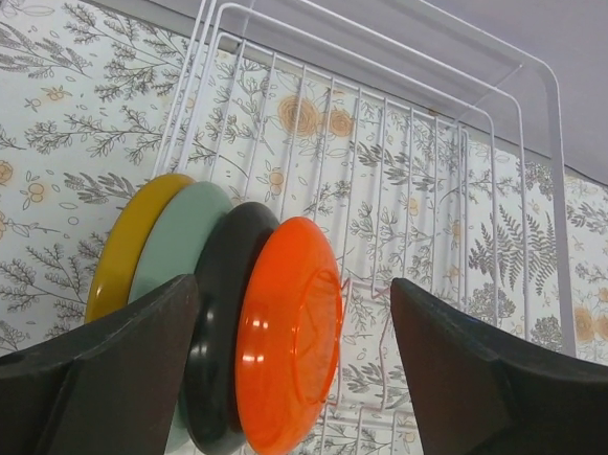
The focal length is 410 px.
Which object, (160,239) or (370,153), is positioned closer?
(160,239)

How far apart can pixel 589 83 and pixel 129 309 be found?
45.7 cm

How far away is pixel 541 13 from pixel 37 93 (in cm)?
38.9

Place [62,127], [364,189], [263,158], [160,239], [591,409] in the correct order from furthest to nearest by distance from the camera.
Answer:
[364,189] → [263,158] → [62,127] → [160,239] → [591,409]

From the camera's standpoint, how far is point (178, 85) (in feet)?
1.080

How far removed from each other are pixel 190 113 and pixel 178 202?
0.161m

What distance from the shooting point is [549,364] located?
0.240 ft

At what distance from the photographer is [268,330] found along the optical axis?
0.201 metres

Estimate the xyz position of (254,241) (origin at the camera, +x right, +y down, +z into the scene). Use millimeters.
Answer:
(-26, 7, 218)

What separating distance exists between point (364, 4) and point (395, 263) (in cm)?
22.0

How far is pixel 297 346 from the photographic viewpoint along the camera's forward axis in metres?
0.202

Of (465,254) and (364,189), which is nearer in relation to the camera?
(364,189)

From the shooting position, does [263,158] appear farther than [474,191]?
No

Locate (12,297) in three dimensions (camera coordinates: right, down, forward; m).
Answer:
(-0.188, 0.045, 0.257)

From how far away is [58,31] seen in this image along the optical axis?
30.6 cm

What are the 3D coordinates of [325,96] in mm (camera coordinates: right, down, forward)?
(21, -122, 388)

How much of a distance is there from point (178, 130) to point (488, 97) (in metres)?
0.300

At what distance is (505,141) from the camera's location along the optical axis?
1.522 feet

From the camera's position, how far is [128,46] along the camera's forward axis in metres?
0.324

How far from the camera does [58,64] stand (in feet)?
0.986

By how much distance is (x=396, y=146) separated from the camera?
407 millimetres

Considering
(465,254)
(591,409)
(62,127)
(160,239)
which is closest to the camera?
(591,409)

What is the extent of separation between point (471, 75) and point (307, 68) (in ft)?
0.511
